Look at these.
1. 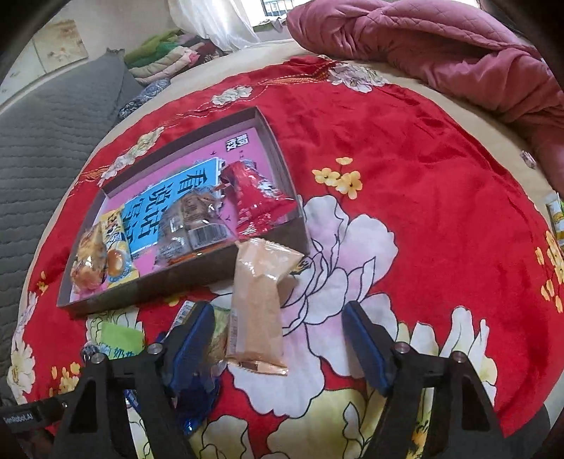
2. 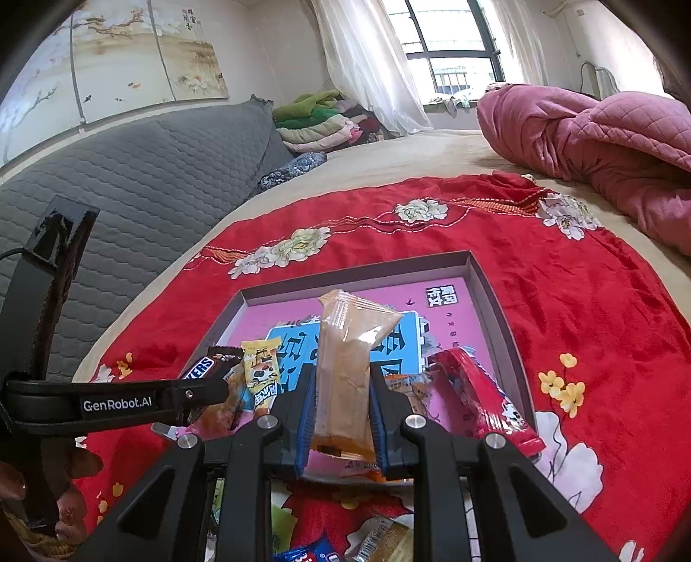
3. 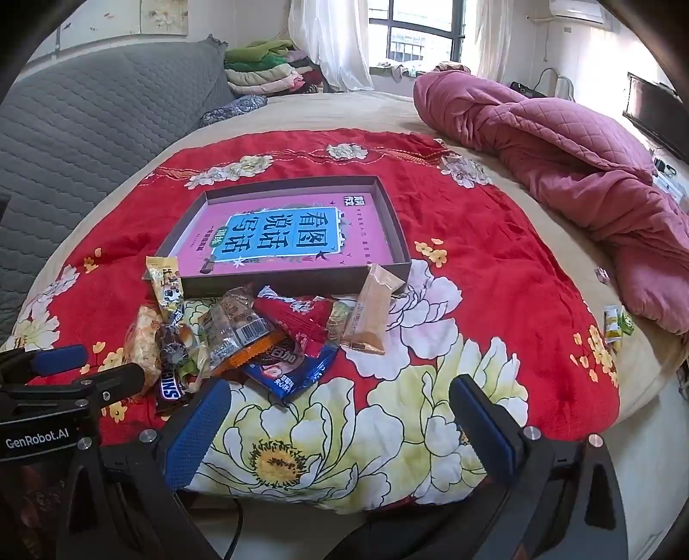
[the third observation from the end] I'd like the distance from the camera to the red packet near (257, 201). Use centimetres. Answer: About 12.9 centimeters from the camera.
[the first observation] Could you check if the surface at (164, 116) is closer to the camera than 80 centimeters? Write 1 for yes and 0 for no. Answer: 1
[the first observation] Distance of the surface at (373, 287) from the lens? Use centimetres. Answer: Estimated at 11.9 centimeters.
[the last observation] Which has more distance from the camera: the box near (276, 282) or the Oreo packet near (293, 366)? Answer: That would be the box.
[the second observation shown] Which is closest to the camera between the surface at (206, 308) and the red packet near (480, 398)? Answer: The red packet near (480, 398) is closer.
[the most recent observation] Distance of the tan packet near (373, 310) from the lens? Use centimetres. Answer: About 22.5 centimeters.
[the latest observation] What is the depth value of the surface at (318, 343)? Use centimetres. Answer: It's about 17.8 centimeters away.
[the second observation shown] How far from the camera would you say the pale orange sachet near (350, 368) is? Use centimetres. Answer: About 10.6 centimeters from the camera.
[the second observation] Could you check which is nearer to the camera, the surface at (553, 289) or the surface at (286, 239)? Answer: That's the surface at (553, 289).
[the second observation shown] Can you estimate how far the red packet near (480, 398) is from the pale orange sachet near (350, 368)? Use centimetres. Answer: That's roughly 7.9 centimeters.
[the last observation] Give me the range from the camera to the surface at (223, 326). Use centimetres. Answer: 19.9 centimeters from the camera.
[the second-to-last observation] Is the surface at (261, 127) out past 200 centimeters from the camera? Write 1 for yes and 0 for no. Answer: 0
